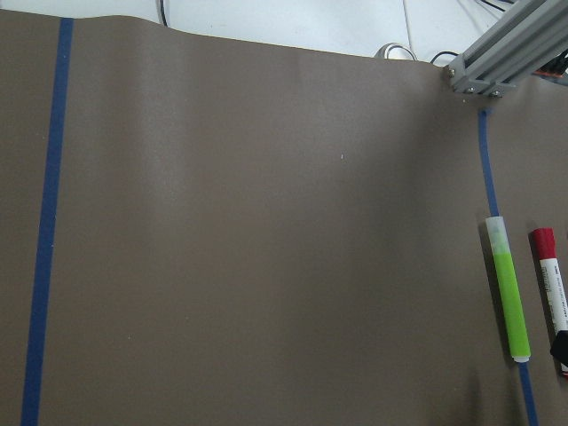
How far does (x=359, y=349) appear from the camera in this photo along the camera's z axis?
340 millimetres

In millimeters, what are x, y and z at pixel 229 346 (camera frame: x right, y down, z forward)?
(-41, 100, 313)

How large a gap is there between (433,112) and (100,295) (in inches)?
13.90

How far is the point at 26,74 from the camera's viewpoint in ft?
1.059

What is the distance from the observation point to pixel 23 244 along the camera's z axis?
0.292m

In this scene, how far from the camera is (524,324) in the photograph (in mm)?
376

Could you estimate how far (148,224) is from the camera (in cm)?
31.9

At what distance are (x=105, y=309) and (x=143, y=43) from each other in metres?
0.223

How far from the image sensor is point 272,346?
322 mm

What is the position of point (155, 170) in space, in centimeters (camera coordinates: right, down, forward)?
(-10.3, -3.5, 33.1)

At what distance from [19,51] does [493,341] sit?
1.554 feet

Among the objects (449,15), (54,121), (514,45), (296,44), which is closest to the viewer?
(54,121)

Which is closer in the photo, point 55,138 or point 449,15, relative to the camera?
point 55,138

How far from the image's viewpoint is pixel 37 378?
274 mm

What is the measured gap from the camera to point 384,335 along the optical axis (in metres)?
0.349

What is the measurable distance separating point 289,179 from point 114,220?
0.480ft

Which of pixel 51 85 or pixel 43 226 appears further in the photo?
pixel 51 85

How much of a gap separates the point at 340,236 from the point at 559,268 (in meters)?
0.243

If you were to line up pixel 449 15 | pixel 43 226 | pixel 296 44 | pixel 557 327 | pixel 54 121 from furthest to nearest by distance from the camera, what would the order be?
pixel 449 15
pixel 296 44
pixel 557 327
pixel 54 121
pixel 43 226

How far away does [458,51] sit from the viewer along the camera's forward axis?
60.4 cm

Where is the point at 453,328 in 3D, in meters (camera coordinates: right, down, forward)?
(0.152, 0.102, 0.369)

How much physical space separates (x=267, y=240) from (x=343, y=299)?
3.20 inches
